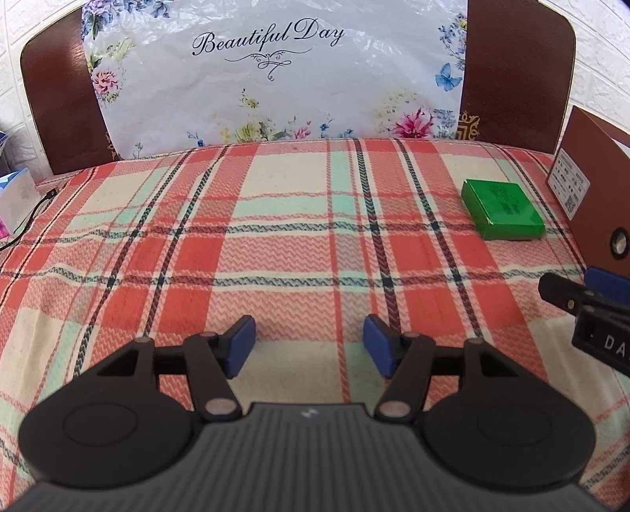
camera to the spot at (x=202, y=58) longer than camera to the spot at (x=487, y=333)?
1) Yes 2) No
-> 1) Yes
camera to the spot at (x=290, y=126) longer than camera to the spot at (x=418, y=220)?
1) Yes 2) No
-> 1) Yes
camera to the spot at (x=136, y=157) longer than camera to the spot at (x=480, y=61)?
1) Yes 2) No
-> 1) Yes
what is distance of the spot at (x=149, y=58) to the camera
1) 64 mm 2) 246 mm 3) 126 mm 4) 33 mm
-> 2) 246 mm
